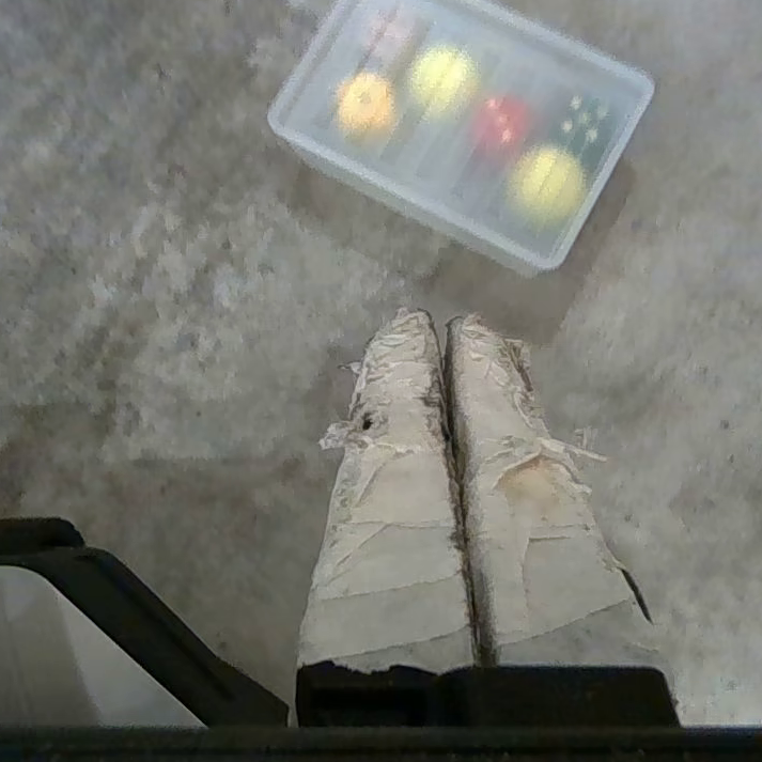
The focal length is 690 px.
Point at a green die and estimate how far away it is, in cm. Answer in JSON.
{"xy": [579, 129], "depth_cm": 56.5}
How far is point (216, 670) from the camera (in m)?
0.416
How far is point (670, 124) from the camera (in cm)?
61.6
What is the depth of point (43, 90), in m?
0.665
